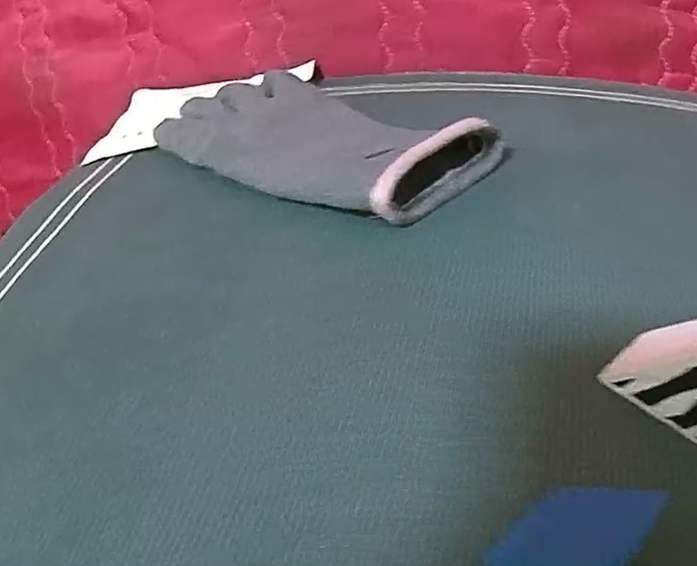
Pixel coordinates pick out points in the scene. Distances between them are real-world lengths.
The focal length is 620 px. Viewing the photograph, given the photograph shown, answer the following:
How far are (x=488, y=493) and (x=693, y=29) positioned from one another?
397 millimetres

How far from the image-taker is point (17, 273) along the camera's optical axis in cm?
28.8

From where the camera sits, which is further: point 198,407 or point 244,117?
point 244,117

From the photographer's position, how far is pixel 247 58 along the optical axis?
0.453m

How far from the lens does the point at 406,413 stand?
0.568 ft

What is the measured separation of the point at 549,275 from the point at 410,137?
0.115m

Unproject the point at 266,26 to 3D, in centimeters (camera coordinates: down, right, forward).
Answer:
(-19.6, -6.4, 43.8)

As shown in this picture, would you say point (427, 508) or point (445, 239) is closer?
point (427, 508)

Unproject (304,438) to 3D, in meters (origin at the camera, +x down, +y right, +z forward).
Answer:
(0.043, -0.013, 0.171)

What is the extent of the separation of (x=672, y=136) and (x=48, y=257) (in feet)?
1.129

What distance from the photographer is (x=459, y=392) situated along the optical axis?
0.178m

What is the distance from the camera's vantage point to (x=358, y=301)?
0.720 feet

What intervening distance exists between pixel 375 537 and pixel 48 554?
9.5 centimetres

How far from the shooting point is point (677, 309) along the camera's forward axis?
19.8 centimetres

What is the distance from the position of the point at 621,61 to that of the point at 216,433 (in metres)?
0.386

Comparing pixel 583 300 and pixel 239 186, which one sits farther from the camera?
pixel 239 186

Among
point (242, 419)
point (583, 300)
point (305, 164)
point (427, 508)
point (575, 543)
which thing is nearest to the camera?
point (575, 543)

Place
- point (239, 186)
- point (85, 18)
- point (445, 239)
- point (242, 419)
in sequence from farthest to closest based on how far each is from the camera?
point (85, 18) > point (239, 186) > point (445, 239) > point (242, 419)

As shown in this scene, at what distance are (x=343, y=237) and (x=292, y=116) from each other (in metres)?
0.103

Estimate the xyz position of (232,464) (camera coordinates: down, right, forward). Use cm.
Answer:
(5.0, -3.3, 16.7)

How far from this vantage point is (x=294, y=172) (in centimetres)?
28.1

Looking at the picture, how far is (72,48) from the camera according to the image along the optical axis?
46.4 cm

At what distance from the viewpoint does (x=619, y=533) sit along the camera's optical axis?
0.363 feet
